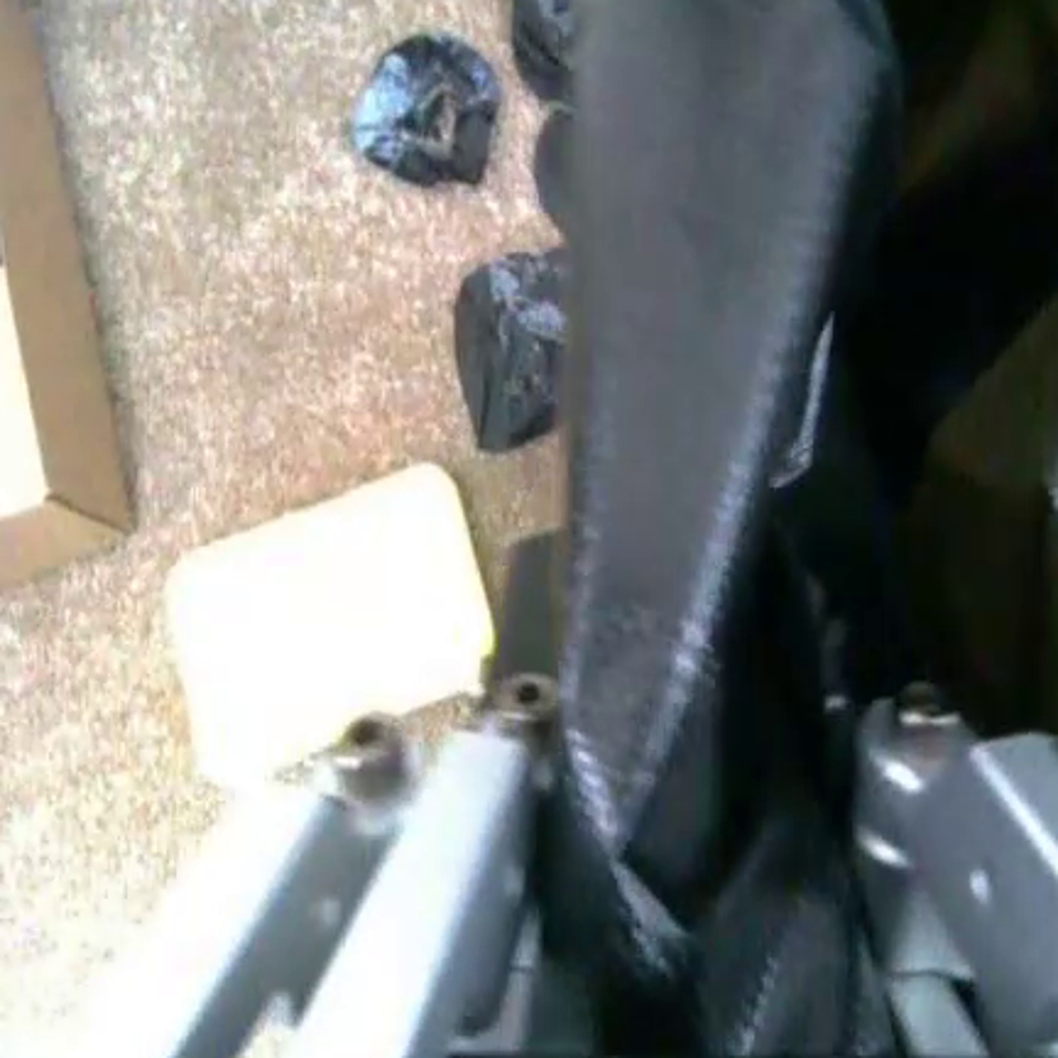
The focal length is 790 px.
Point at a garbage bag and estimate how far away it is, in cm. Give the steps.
Location: (429, 104)
Opposite edges: (368, 88), (493, 130)
Size in pixels = sqrt((493 - 368)**2 + (130 - 88)**2) = 132 px
True size ~ 5.8 cm
Depth = focal length * true size / size in pixels = 790 * 5.8 / 132 = 34.7 cm
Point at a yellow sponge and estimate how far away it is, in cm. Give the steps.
Location: (319, 618)
Opposite edges: (181, 683), (476, 568)
Size in pixels = sqrt((476 - 181)**2 + (683 - 568)**2) = 317 px
True size ~ 11.2 cm
Depth = focal length * true size / size in pixels = 790 * 11.2 / 317 = 27.9 cm
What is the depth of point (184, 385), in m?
0.330
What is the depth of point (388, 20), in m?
0.357
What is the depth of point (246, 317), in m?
0.336
